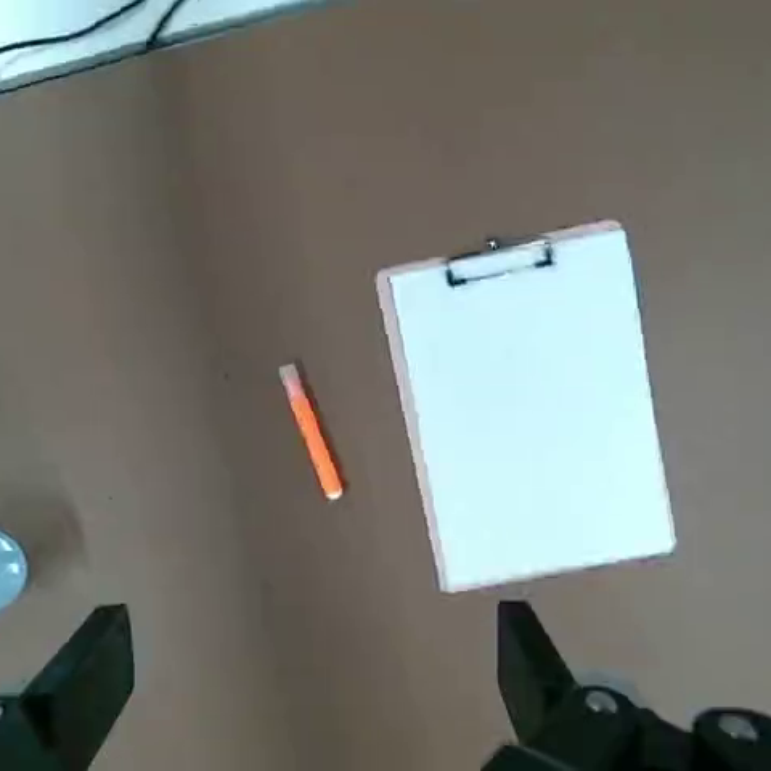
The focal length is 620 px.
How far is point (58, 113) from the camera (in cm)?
57.4
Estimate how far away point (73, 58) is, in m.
0.576
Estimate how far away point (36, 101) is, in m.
0.575
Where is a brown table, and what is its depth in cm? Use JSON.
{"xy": [222, 386], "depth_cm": 58.7}
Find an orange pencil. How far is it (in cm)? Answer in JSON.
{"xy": [312, 431], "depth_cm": 58.0}
